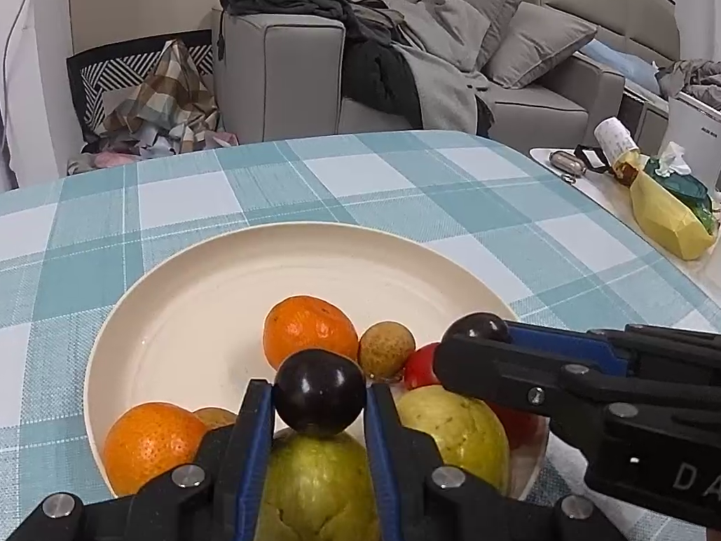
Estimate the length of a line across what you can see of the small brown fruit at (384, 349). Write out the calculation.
True span: about 2.7 cm
Opposite edges: (361, 336), (405, 362)
Span in pixels = sqrt((405 - 361)^2 + (362 - 336)^2) = 51 px
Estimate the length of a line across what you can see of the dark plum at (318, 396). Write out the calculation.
True span: about 2.6 cm
Opposite edges: (313, 435), (325, 350)
Span in pixels = sqrt((325 - 313)^2 + (435 - 350)^2) = 86 px
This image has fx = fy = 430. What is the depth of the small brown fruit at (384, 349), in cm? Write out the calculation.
Depth = focal length * true span / span in pixels = 430 * 2.7 / 51 = 22.8 cm
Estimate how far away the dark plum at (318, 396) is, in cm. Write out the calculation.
Depth = focal length * true span / span in pixels = 430 * 2.6 / 86 = 13.0 cm
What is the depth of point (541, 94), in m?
1.516
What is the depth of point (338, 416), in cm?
12.3
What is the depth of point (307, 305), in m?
0.218
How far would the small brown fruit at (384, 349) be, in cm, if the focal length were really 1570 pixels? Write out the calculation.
Depth = focal length * true span / span in pixels = 1570 * 2.7 / 51 = 83.1 cm
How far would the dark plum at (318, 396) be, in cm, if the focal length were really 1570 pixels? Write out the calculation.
Depth = focal length * true span / span in pixels = 1570 * 2.6 / 86 = 47.5 cm
